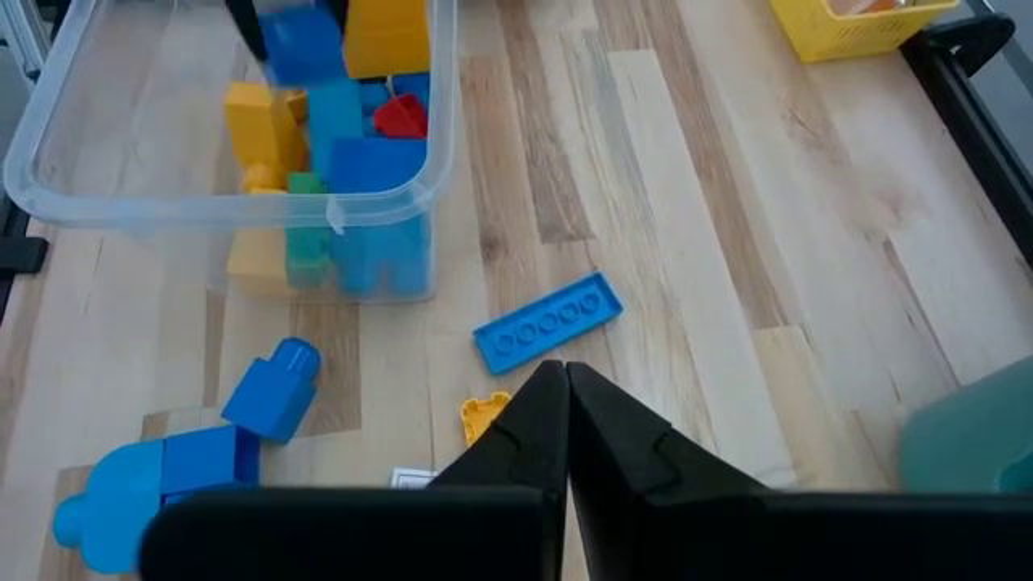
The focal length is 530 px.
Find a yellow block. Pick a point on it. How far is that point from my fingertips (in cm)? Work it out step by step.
Where the fingertips would meet: pixel (567, 382), depth ≈ 10.9 cm
Yellow block: pixel (267, 136), depth ≈ 34.7 cm
Ahead = object depth − fingertip depth = 34.7 − 10.9 = 23.8 cm
Right of the fingertips ≈ -17.6 cm
Down from the fingertips ≈ -12.3 cm
Distance = √(ahead² + right² + down²) = √(23.8² + (-17.6)² + (-12.3)²) = 32.1 cm
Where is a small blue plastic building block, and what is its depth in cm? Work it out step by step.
Position in the image: (578, 307)
Edges: (483, 354), (612, 290)
Size in the image = √((612 − 483)² + (354 − 290)²) = 144 px
Real size ≈ 9.7 cm
Distance from the camera = focal length × real size / size in the image = 530 × 9.7 / 144 = 35.7 cm
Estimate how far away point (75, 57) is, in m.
0.246
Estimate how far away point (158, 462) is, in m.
0.283
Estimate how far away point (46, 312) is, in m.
0.348
